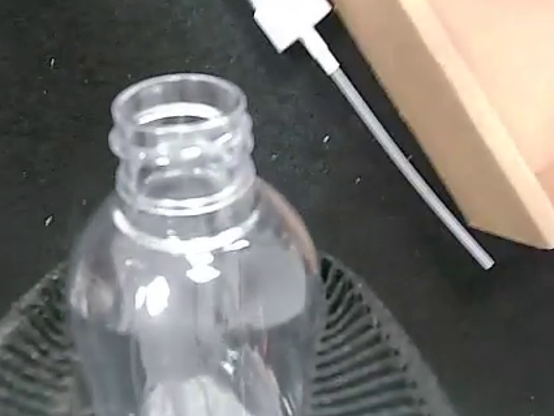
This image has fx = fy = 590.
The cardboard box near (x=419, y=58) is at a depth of 193 mm.
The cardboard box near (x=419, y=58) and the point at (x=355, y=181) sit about 59 mm from each other.
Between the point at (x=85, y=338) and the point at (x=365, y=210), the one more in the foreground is the point at (x=85, y=338).
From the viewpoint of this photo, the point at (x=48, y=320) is 102 mm away.
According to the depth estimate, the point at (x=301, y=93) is 229 mm from the camera.
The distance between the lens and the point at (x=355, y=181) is 236 mm.
